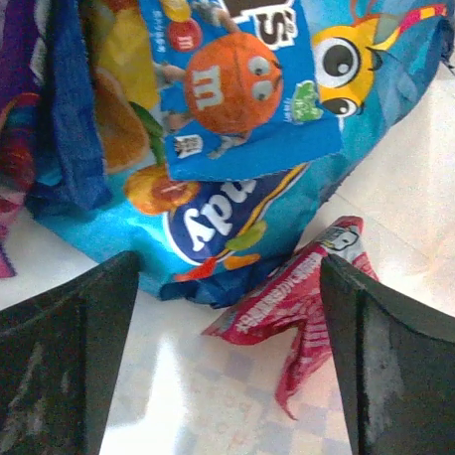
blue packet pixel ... (246, 127)
